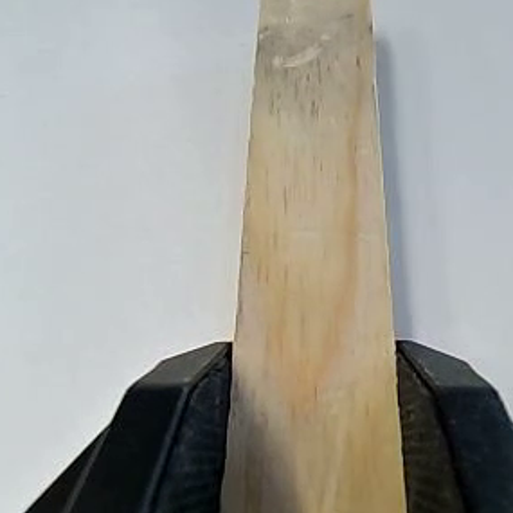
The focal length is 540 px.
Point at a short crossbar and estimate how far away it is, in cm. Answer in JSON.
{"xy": [315, 166], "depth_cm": 11.2}
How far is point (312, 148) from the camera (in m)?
0.114
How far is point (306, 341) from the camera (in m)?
0.096
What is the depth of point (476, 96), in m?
0.140
